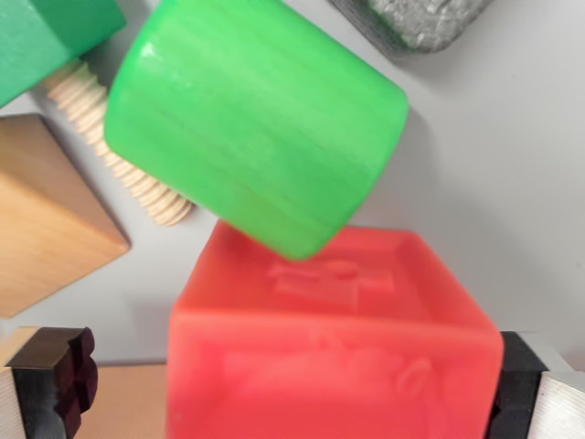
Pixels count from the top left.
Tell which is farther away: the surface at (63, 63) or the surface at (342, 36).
The surface at (342, 36).
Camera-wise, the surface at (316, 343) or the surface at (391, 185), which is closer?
The surface at (316, 343).
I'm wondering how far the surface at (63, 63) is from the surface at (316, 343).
6.8 cm.
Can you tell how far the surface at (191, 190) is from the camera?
8.6 cm.
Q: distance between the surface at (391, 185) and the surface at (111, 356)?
9.4 cm.
